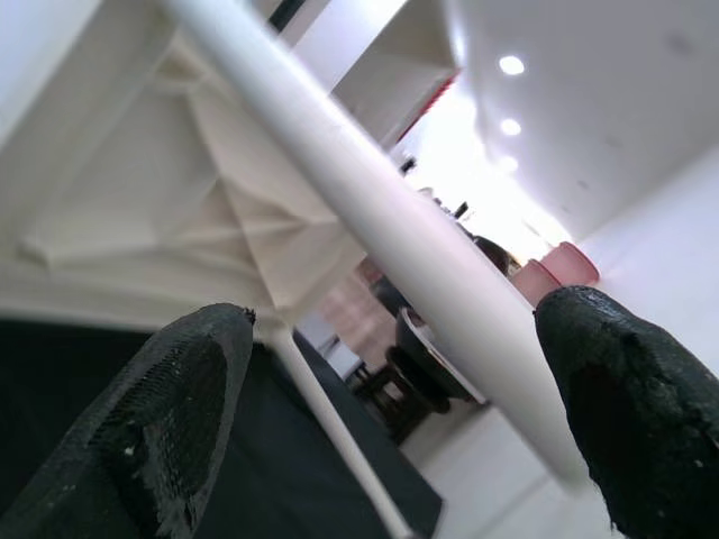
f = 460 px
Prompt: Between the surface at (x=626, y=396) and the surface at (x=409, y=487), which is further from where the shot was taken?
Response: surface at (x=409, y=487)

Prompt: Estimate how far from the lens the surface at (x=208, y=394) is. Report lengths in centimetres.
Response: 7.6

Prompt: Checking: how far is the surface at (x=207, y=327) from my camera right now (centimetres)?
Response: 7.9

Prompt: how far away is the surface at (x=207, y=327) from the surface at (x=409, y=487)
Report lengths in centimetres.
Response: 82.4

